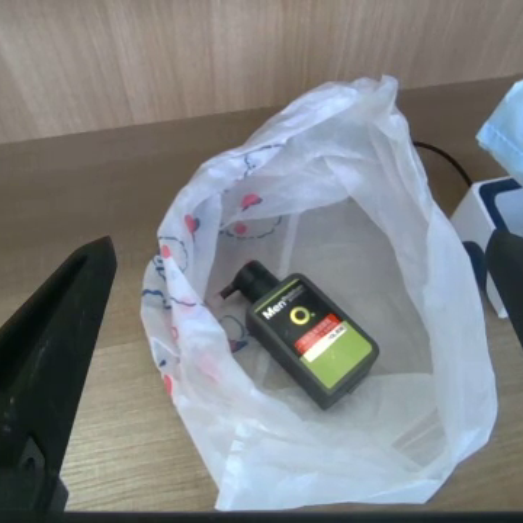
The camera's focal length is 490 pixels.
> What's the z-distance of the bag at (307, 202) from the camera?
Looking through the camera, the bag at (307, 202) is about 466 millimeters away.
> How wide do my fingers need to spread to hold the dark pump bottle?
In reality, the dark pump bottle is 61 millimeters wide.
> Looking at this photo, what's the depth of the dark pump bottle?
The photo places the dark pump bottle at a depth of 370 millimeters.
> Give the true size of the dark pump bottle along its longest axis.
From one end to the other, the dark pump bottle is roughly 128 millimeters.
